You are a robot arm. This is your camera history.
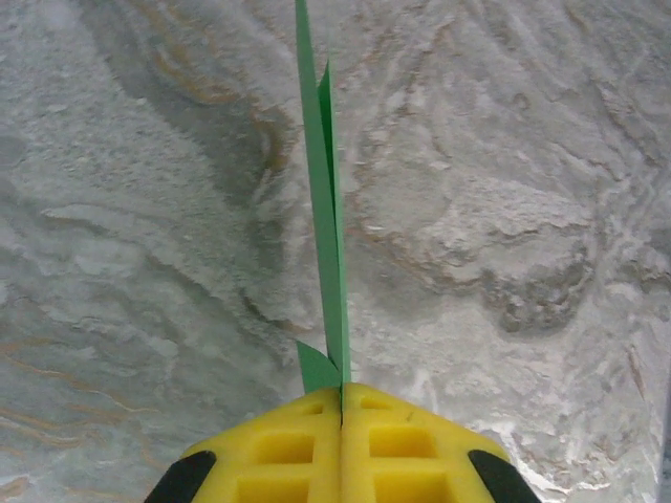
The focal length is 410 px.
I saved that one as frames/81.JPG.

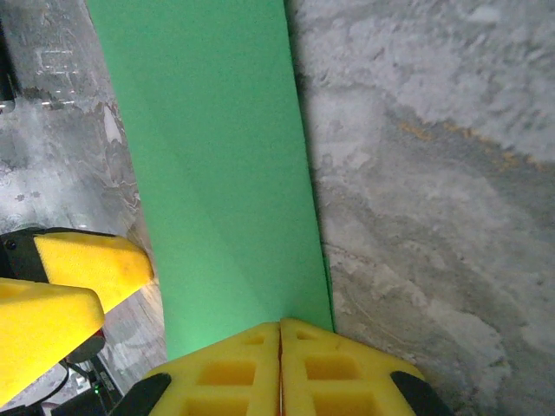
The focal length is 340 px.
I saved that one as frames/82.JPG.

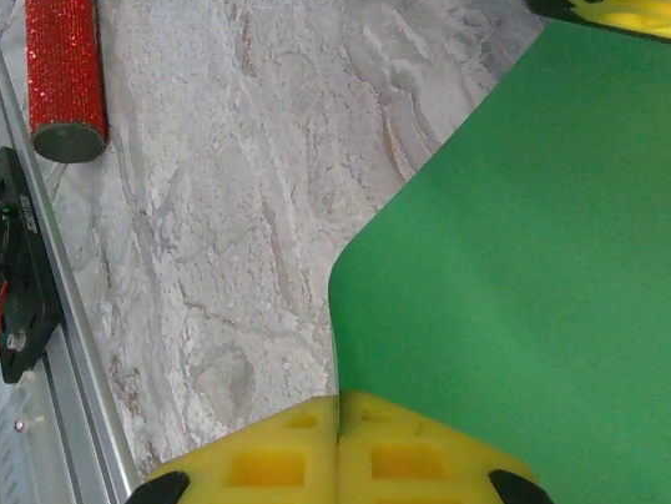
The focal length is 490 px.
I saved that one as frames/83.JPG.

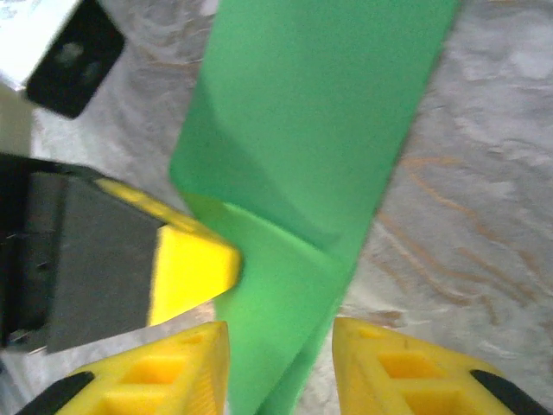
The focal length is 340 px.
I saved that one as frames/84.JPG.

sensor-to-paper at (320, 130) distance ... 0.125m.
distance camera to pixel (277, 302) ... 0.134m.
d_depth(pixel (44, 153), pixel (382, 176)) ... 0.138m.
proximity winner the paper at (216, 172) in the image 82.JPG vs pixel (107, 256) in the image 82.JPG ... The paper at (216, 172) in the image 82.JPG.
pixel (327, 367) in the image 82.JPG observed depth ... 0.072m.
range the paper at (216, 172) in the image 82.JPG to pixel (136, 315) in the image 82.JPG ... 0.177m.
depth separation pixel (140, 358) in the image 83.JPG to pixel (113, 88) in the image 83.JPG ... 0.065m.
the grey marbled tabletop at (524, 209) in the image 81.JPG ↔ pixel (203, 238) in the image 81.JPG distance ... 0.208m.
